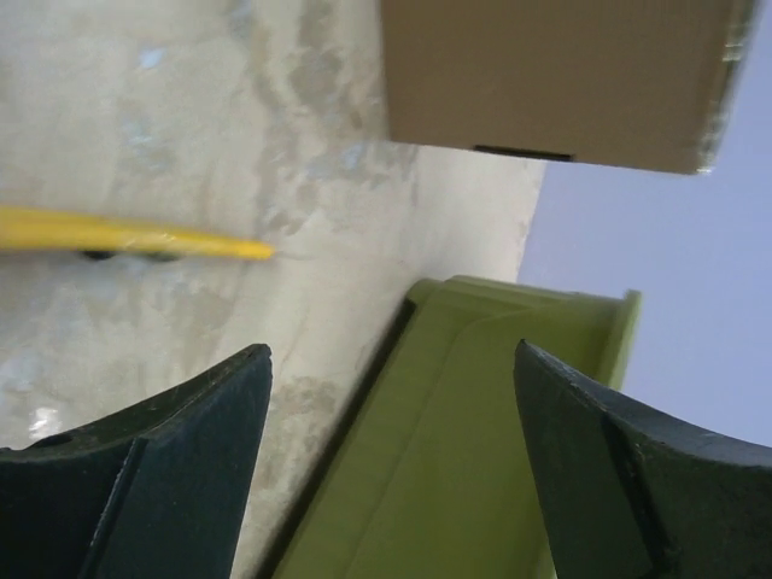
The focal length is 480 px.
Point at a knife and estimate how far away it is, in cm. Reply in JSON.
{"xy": [133, 235], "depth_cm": 17.5}
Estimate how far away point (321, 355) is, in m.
0.31
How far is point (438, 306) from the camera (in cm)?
36.5
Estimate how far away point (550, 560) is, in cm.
23.6
